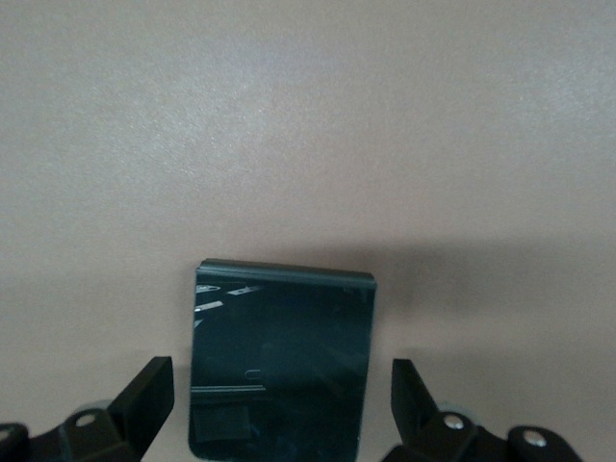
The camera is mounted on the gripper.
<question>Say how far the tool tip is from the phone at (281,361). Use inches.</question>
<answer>About 0.5in</answer>
